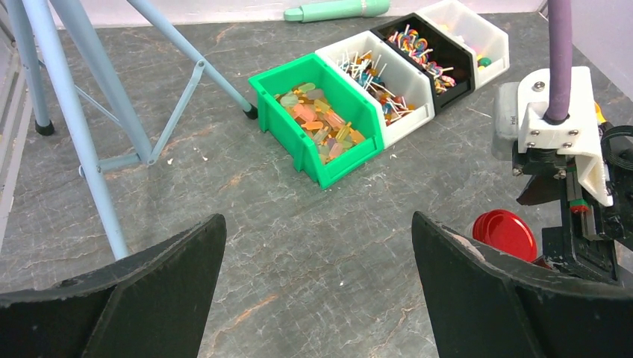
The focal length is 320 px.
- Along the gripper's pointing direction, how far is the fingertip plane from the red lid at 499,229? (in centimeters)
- Looks like 8.3 cm.
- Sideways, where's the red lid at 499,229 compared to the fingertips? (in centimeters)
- I'd say 18.0 cm right.
